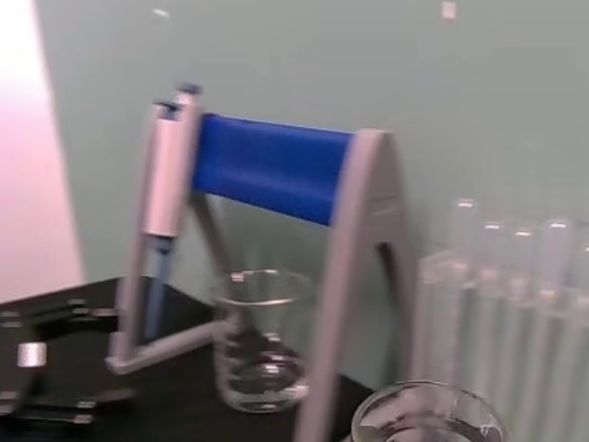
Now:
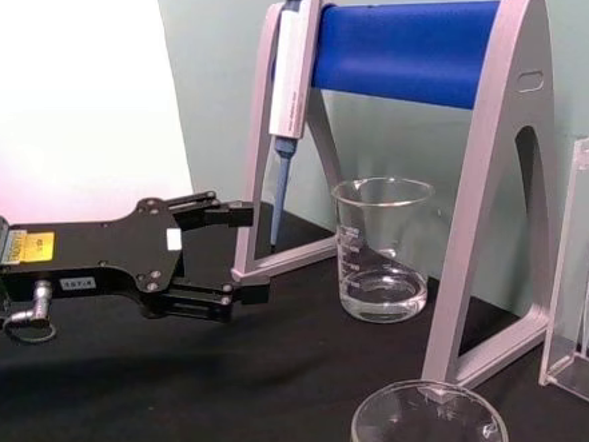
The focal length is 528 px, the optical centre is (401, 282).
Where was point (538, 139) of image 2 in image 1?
[396, 253]
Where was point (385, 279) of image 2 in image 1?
[267, 367]
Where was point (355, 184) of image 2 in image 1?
[238, 277]
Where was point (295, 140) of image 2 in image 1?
[174, 239]
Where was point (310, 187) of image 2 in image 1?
[197, 272]
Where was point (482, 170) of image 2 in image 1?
[342, 284]
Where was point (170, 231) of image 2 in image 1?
[27, 346]
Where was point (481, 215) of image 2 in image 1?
[342, 324]
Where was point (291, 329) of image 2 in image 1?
[168, 424]
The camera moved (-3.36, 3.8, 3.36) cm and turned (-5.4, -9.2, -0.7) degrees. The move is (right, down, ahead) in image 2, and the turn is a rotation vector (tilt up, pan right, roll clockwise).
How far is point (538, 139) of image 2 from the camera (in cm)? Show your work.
Same point in image 1: (396, 253)
Lens distortion: small
With the camera's turn undone = (396, 253) rotated by (5.4, 9.2, 0.7) degrees = (483, 202)
Disparity in y = 202 - 139 = 63 px
Pixels from centre = 202 - 282 = -80 px
Depth = (focal length × move down - pixels from centre × move ahead) / disparity = (528 × 3.8 - (-80) × 3.36) / 63 = (2006.4 - (-268.8)) / 63 = 2275.2 / 63 = 36.1 cm
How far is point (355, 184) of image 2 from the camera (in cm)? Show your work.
Same point in image 1: (238, 277)
Lens distortion: small
With the camera's turn undone = (238, 277) rotated by (5.4, 9.2, 0.7) degrees = (327, 227)
Disparity in y = 227 - 184 = 43 px
Pixels from centre = 227 - 282 = -55 px
Depth = (focal length × move down - pixels from centre × move ahead) / disparity = (528 × 3.8 - (-55) × 3.36) / 43 = (2006.4 - (-184.8)) / 43 = 2191.2 / 43 = 51.0 cm
